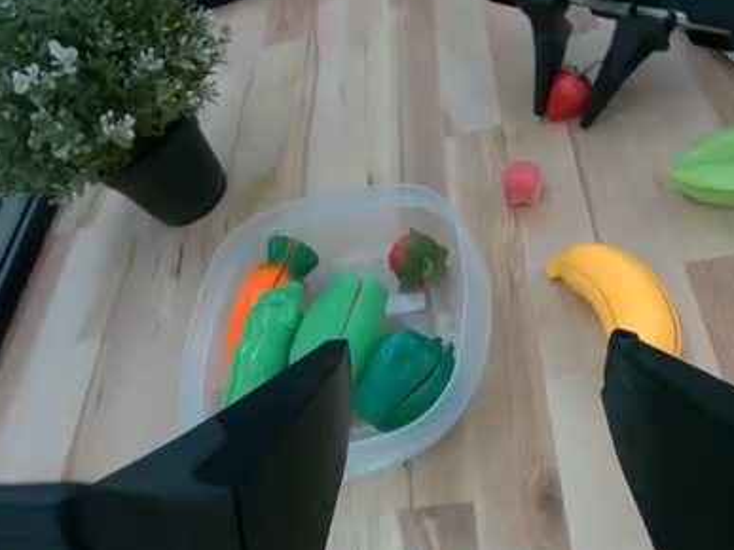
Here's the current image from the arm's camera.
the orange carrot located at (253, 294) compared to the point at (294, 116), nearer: the orange carrot located at (253, 294)
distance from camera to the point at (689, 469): 0.08 m
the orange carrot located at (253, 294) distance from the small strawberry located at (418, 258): 0.10 m
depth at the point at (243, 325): 0.37 m
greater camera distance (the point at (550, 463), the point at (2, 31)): the point at (2, 31)
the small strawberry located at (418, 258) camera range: 0.36 m
